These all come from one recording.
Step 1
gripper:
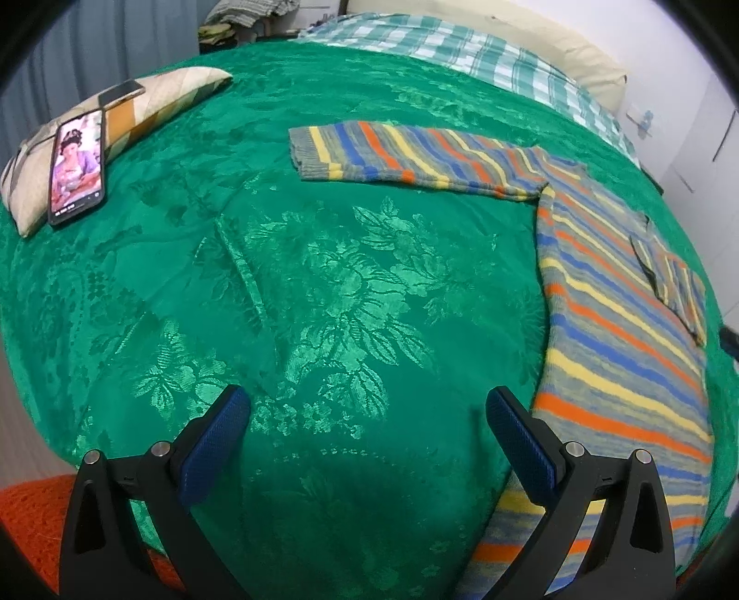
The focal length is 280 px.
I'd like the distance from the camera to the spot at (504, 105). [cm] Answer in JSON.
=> {"result_cm": 46.7}
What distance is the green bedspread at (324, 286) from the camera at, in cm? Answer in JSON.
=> {"result_cm": 15.2}
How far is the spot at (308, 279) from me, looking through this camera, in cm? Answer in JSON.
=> {"result_cm": 15.2}
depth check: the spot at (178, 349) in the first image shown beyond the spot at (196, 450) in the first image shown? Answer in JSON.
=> {"result": true}
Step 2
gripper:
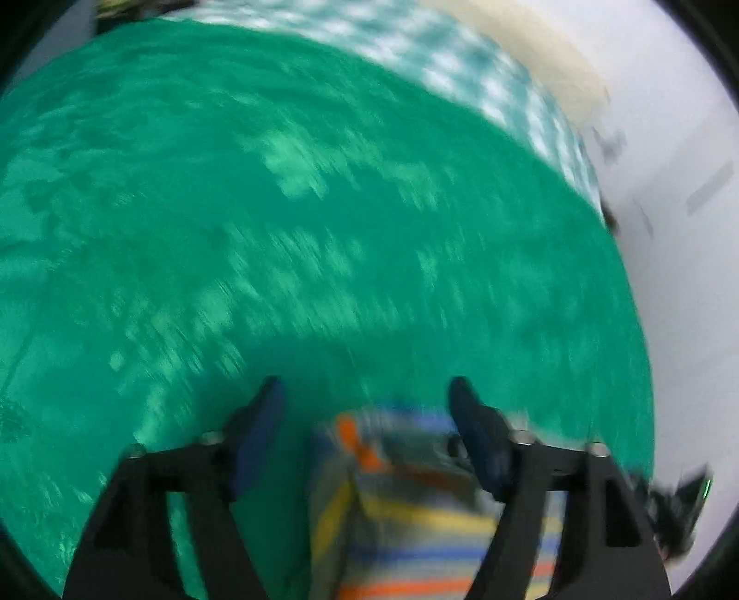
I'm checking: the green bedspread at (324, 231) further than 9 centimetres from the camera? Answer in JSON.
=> {"result": true}
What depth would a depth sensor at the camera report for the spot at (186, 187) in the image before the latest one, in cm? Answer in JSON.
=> {"result_cm": 18.5}
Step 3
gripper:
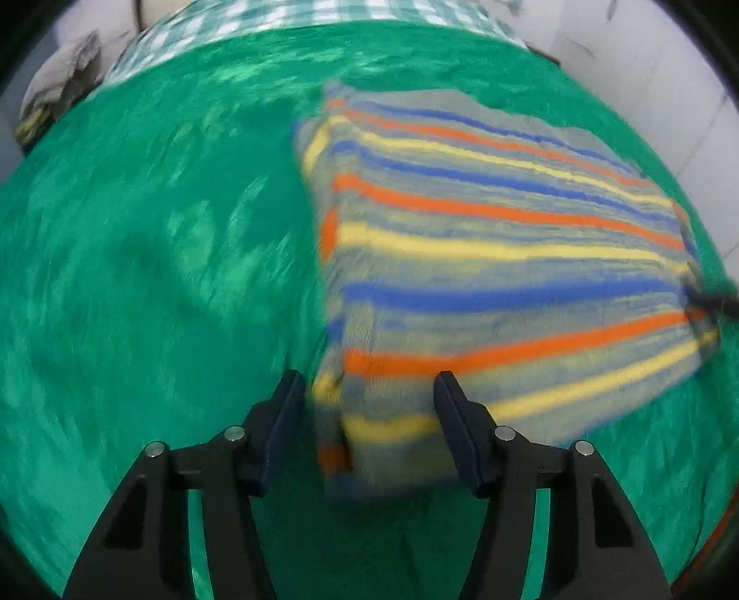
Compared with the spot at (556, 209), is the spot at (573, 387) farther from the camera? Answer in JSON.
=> {"result": false}
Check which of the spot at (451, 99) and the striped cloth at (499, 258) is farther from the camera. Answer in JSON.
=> {"result": "spot at (451, 99)"}
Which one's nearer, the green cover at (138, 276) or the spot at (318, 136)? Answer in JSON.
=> {"result": "green cover at (138, 276)"}
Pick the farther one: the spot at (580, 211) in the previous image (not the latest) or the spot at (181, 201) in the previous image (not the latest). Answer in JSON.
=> {"result": "spot at (580, 211) in the previous image (not the latest)"}
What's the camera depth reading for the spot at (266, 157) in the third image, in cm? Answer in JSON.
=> {"result_cm": 16.1}
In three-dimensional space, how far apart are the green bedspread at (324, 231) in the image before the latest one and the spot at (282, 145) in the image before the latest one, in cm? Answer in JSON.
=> {"result_cm": 10.3}
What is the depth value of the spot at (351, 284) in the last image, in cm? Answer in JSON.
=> {"result_cm": 12.1}
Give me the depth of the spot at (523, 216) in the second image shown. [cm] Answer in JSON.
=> {"result_cm": 34.0}
